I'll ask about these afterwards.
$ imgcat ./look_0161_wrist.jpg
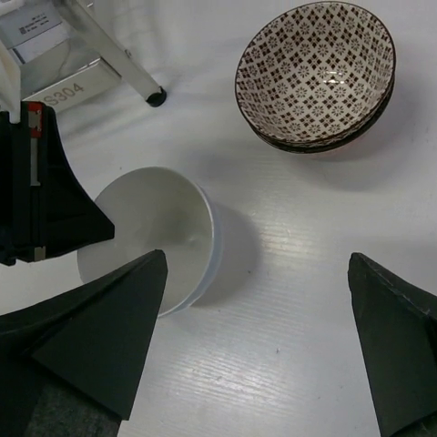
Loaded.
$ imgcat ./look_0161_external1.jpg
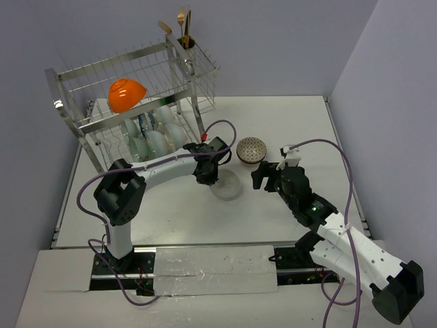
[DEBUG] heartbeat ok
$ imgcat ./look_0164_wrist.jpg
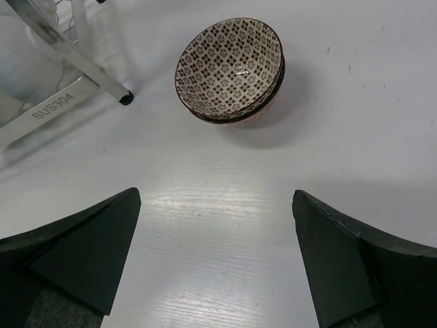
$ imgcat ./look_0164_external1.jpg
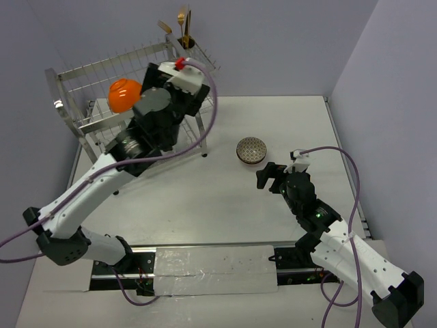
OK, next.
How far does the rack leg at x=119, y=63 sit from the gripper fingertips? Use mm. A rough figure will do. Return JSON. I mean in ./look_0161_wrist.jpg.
{"answer_mm": 277}
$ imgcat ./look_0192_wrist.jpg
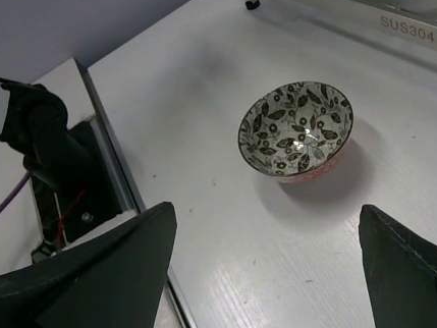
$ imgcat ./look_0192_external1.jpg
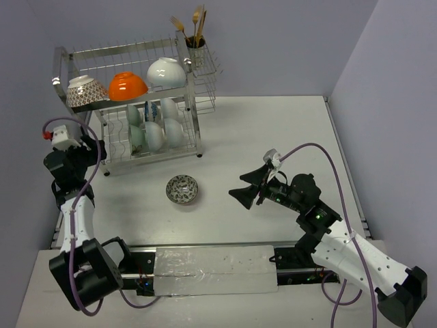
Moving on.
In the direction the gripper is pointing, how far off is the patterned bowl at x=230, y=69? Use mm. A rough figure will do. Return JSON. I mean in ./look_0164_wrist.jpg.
{"answer_mm": 216}
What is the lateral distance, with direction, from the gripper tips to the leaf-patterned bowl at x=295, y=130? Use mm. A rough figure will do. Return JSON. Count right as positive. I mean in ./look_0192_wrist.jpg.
{"right_mm": 22}
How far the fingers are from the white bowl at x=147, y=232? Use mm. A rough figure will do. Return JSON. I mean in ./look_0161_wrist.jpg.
{"answer_mm": 216}
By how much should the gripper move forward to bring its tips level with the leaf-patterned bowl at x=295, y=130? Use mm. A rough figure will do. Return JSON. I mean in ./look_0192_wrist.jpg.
{"answer_mm": 234}
